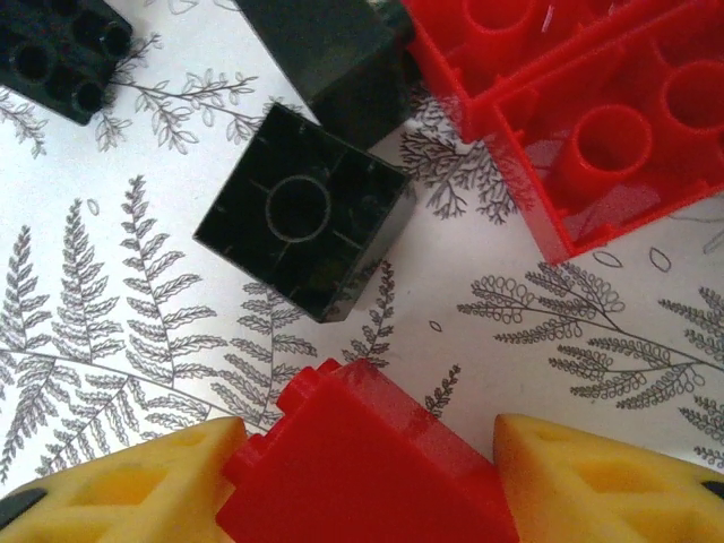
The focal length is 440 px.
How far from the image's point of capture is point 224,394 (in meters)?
0.11

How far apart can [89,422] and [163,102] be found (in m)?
0.09

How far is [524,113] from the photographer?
8.1 cm

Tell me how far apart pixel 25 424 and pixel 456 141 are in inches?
5.29

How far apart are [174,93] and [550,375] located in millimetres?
117

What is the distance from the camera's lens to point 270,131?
0.09m

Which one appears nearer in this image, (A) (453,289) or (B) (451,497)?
(B) (451,497)

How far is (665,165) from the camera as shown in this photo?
81mm

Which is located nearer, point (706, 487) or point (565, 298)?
point (706, 487)

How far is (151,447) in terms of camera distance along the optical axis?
0.08 meters

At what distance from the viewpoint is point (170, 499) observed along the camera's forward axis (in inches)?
2.42

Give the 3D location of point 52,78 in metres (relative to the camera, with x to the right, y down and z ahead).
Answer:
(-0.076, -0.047, 0.106)

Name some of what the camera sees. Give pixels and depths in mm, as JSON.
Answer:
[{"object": "red lego", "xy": [362, 481], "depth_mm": 70}]

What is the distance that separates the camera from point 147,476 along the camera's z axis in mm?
71

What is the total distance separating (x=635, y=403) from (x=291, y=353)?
0.248ft

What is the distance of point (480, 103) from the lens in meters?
0.08

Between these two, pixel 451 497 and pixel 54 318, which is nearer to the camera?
pixel 451 497

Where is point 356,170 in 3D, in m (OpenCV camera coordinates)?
(-0.002, -0.019, 0.082)
